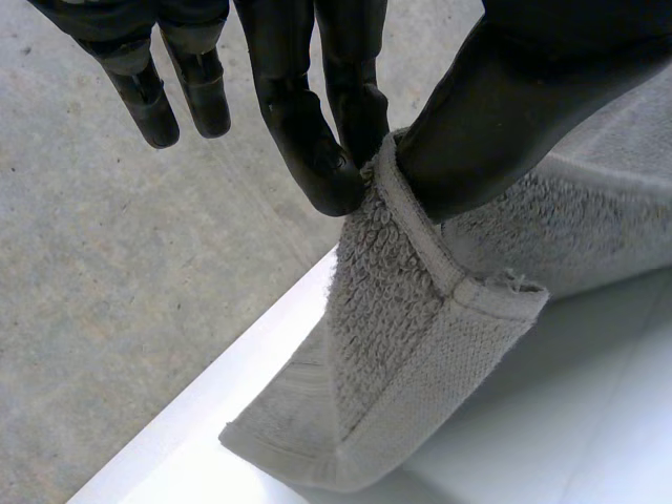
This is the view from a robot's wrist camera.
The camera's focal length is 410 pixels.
- Distance of the surface at (119, 124) from the lens (centimeters)?
- 58.8 cm
- Can you tell how far the surface at (77, 348) is from the camera (centimeters)?
- 55.1 cm
- Judging by depth only, is the surface at (247, 479) nearer to the viewer than the surface at (227, 347)? Yes or no?
- yes
- Quick check: how far is the surface at (77, 348) from the surface at (227, 347) (centimeters)?
- 20.4 cm
- Please compute the straight-line distance between the surface at (261, 208) and the surface at (247, 479). Report lengths in centimeters.
- 44.6 cm
- Give me the difference in range between the surface at (261, 208) and the surface at (37, 116), the first being farther. Report lengths in centimeters.
- 15.4 cm
